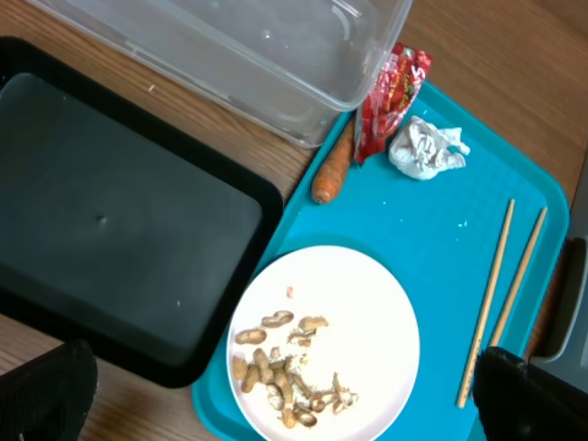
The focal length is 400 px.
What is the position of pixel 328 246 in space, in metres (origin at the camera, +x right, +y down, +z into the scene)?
(0.033, 0.025, 0.376)

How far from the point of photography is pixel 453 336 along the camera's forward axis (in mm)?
423

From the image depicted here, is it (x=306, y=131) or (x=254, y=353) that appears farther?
(x=306, y=131)

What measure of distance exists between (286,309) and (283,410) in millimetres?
88

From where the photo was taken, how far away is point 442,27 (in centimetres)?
48.3

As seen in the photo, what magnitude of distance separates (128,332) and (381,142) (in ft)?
0.96

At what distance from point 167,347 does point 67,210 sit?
0.472 ft

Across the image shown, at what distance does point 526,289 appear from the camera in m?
0.46

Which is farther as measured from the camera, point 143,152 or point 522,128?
point 522,128

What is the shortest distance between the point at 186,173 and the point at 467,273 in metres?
0.32

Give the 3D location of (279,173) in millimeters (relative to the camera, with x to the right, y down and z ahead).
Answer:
(-14, -47, 394)

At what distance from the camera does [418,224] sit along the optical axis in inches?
16.85

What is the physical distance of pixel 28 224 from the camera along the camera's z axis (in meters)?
0.32

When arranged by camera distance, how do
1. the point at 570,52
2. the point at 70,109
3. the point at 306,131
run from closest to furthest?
the point at 70,109, the point at 306,131, the point at 570,52

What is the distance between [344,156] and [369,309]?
15.1 cm

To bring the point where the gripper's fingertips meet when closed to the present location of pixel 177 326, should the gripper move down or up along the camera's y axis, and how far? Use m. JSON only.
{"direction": "down", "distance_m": 0.058}

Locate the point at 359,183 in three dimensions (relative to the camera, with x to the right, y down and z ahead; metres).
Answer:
(0.068, -0.039, 0.414)

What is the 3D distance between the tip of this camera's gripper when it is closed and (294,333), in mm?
279

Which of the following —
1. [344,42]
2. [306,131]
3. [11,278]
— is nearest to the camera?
[11,278]

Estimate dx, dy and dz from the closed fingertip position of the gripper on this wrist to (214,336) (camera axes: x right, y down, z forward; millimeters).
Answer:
(-66, 67, 251)

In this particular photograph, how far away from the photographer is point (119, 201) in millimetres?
344

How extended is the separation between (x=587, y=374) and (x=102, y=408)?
45.3 centimetres

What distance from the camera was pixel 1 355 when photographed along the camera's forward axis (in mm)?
305

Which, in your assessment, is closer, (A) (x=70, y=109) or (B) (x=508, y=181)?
(A) (x=70, y=109)

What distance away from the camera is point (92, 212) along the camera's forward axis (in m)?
0.34

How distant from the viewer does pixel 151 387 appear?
13.01 inches

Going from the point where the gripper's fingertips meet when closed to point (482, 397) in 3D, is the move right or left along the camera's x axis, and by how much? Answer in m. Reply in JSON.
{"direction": "right", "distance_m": 0.047}
